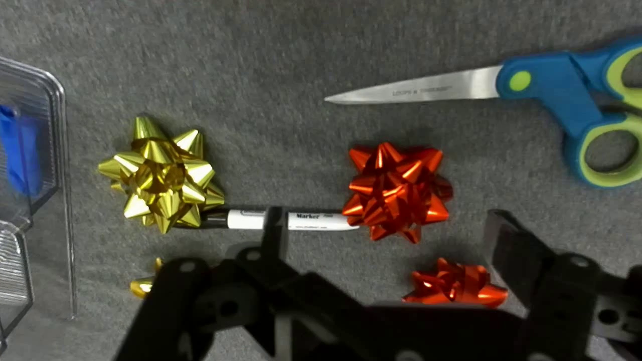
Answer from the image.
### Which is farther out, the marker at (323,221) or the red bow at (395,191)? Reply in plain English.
The marker is farther.

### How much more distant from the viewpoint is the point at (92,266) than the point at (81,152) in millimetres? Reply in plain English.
Estimated 57 millimetres.

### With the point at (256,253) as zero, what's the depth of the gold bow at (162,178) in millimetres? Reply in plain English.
Roughly 94 millimetres farther from the camera.

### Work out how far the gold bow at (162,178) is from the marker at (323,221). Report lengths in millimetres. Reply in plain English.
Best guess: 101 millimetres.

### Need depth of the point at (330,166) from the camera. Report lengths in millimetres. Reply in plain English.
Close to 223 millimetres.

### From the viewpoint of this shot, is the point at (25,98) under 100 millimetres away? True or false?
false

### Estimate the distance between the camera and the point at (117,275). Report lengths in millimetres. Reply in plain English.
292 millimetres from the camera.

